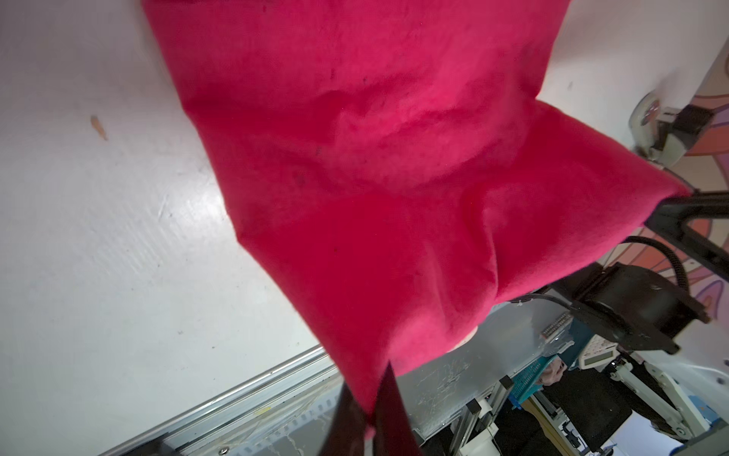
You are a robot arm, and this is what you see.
The depth at point (348, 142) is 0.14 m.
From the viewpoint of this photo, point (208, 296) is 0.17 m away.
Point (316, 15) appears at a camera distance of 0.11 m.
The distance from the camera to point (112, 236) is 0.13 m.
Between point (578, 59) and point (220, 62), the greater distance from the camera belongs to point (578, 59).
From where the picture was taken, point (166, 54) is about 0.10 m away.
